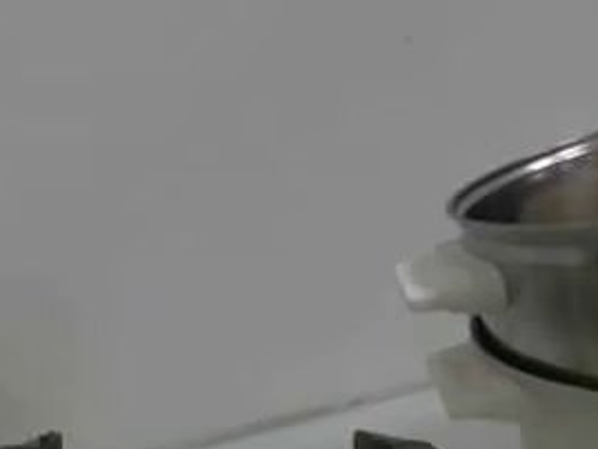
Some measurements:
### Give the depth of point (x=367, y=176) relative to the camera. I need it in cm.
71.0 cm

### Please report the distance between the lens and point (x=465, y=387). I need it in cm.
38.7 cm

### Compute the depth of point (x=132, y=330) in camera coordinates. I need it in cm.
71.0 cm

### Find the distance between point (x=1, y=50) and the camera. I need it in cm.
66.7 cm

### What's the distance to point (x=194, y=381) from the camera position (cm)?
72.3 cm

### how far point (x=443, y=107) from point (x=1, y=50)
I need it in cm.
41.6 cm

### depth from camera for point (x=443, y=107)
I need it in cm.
70.7 cm

